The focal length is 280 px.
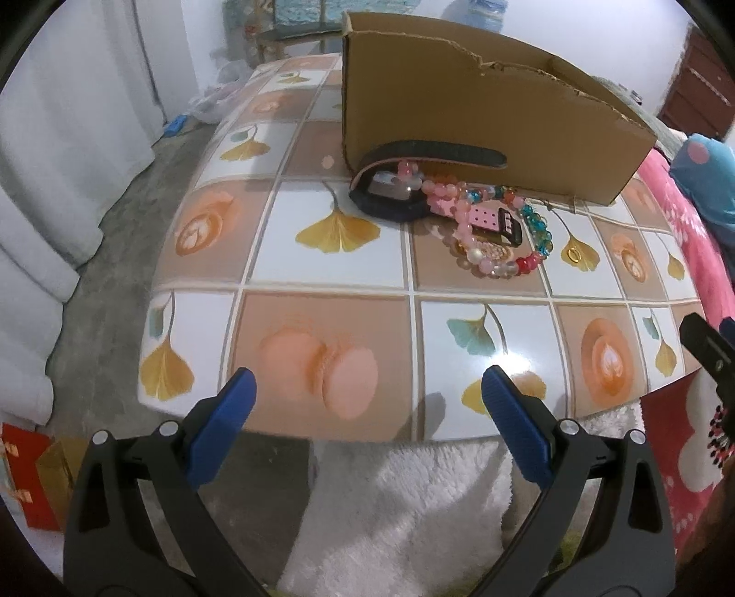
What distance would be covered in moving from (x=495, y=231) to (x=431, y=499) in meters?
0.174

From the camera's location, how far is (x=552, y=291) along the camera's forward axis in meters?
0.164

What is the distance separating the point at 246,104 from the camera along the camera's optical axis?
0.924 ft

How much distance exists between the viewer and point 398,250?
0.172 meters

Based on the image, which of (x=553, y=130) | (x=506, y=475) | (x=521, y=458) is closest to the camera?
(x=521, y=458)

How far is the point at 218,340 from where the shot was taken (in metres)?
0.136

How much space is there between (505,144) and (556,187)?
0.288 ft

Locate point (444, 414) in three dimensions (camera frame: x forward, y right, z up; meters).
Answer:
(0.126, 0.037, -0.060)

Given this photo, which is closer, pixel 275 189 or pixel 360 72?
pixel 360 72

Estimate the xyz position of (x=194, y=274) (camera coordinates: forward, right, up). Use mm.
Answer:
(154, -112, 12)

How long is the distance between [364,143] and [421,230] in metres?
0.073

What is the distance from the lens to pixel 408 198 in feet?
0.586

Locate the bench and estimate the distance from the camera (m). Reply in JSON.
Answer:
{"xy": [331, 257], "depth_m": 0.166}

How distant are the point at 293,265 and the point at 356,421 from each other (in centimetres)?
9.4

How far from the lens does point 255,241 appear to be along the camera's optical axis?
6.63 inches

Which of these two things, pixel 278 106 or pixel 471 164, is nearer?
pixel 471 164

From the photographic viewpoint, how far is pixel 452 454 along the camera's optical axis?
126 mm

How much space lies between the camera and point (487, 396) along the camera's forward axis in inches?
4.13
